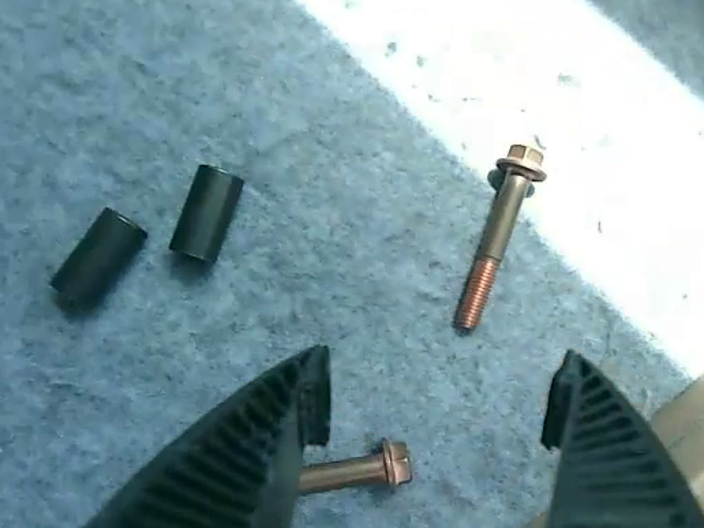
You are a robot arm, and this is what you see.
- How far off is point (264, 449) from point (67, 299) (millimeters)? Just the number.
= 165
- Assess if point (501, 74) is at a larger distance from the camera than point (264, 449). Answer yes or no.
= yes
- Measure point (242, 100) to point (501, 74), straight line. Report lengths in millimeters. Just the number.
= 107
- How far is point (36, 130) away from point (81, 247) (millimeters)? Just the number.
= 53
